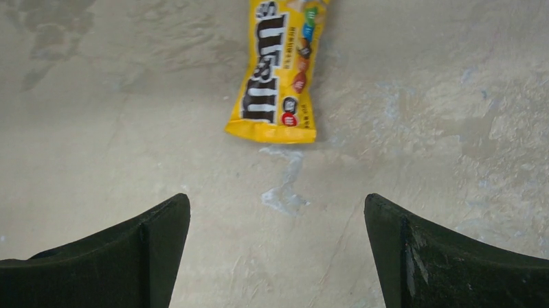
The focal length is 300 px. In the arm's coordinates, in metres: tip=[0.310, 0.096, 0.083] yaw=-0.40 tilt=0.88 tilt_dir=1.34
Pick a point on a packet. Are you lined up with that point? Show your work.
Packet: pixel (271, 116)
Spot straight below the gripper: (298, 186)
Gap right in the image ~ -0.017 m
Gap up in the image ~ 0.050 m
Image right, in the arm's axes = (cos(yaw), sin(yaw)) = (cos(-0.40), sin(-0.40)) = (0.921, -0.389)
Image up, in the arm's axes = (-sin(yaw), cos(yaw)) = (0.389, 0.921)
Move = gap right * image right + gap up * image up = -0.017 * (0.921, -0.389) + 0.050 * (0.389, 0.921) = (0.004, 0.053) m
Goal = tip + move = (0.310, 0.096) + (0.004, 0.053) = (0.314, 0.149) m
Length of the move = sqrt(0.004**2 + 0.053**2) = 0.053 m
Lined up (within 0.02 m)? 0.053 >= 0.02, so no
